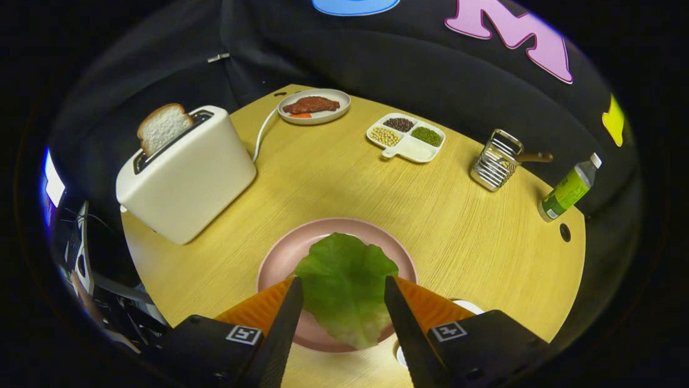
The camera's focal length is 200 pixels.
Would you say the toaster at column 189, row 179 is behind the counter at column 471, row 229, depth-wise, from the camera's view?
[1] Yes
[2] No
2

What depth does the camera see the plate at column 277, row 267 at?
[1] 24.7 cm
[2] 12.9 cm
1

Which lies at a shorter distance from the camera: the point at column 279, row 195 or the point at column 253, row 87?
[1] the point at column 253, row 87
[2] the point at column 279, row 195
2

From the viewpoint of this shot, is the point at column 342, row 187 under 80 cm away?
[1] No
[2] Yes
2

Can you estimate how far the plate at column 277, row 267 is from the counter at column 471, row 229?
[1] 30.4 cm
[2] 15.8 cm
1

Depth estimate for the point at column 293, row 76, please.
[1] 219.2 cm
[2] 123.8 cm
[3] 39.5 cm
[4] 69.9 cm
4

